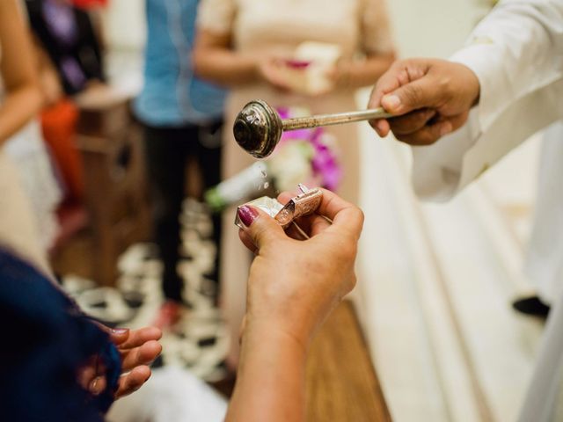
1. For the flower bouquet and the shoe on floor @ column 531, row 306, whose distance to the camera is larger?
Between the flower bouquet and the shoe on floor @ column 531, row 306, the more distant from the lens is the shoe on floor.
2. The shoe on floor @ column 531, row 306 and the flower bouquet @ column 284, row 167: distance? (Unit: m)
A straight line from the shoe on floor @ column 531, row 306 to the flower bouquet @ column 284, row 167 would be 1.11 m long.
